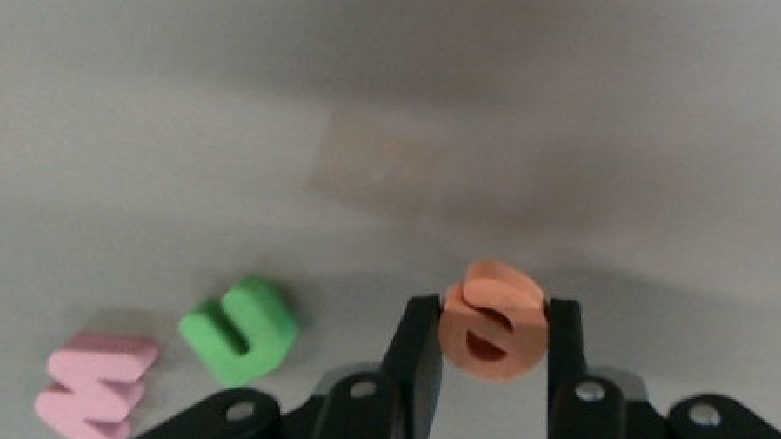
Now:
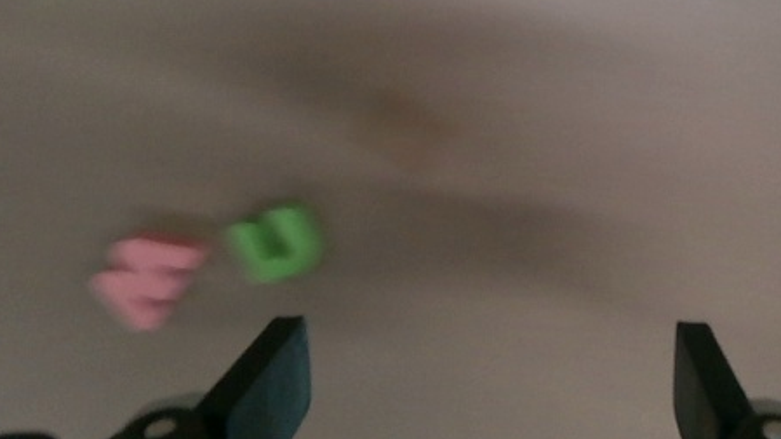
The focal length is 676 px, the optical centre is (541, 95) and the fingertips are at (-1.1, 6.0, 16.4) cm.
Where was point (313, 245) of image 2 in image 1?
[277, 334]
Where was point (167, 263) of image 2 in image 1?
[111, 376]
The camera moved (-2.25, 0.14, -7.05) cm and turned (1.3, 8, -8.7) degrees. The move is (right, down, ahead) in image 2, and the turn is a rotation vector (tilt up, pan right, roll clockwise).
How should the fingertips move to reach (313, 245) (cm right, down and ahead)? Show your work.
Same point in image 1: (277, 334)
Lens distortion: small
With the camera's turn undone = (277, 334) rotated by (-1.3, -8, 8.7) degrees = (120, 316)
Parallax in x = 120 - 313 = -193 px
Pixels from centre = 120 - 541 = -421 px
Depth = (focal length · move right - pixels from centre · move ahead) / parallax = (676 · (-2.25) - (-421) · (-7.05)) / (-193) = (-1521 - 2968.05) / (-193) = -4489.05 / (-193) = 23.3 cm
Right of the camera = (x - centre x) · depth / focal length = (313 - 541) · 23.3 / 676 = -7.9 cm
Down from the camera = (y - centre y) · depth / focal length = (245 - 95) · 23.3 / 676 = 5.2 cm
Offset = (right, down, depth) - fingertips = (-7.9, 5.2, 23.3) - (-1.1, 6.0, 16.4) = (-6.8, -0.8, 6.9) cm
Between the fingers? no
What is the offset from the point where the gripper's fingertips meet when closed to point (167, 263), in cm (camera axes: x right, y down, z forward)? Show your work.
Same point in image 1: (111, 376)
Lens distortion: small
With the camera's turn undone = (111, 376) rotated by (-1.3, -8, 8.7) degrees = (-86, 343)
Parallax in x = -86 - 167 = -253 px
Pixels from centre = -86 - 541 = -627 px
Depth = (focal length · move right - pixels from centre · move ahead) / parallax = (676 · (-2.25) - (-627) · (-7.05)) / (-253) = (-1521 - 4420.35) / (-253) = -5941.35 / (-253) = 23.5 cm
Right of the camera ≈ -13.2 cm
Down from the camera ≈ 5.9 cm
Offset = (right, down, depth) - fingertips = (-13.2, 5.9, 23.5) - (-1.1, 6.0, 16.4) = (-12.1, -0.1, 7.1) cm
Between the fingers? no
